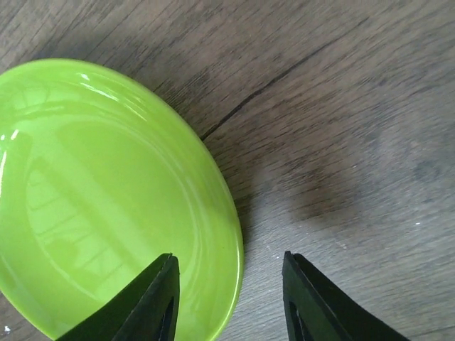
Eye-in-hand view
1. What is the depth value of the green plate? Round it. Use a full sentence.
Relative to the camera, the green plate sits at a depth of 13 centimetres.
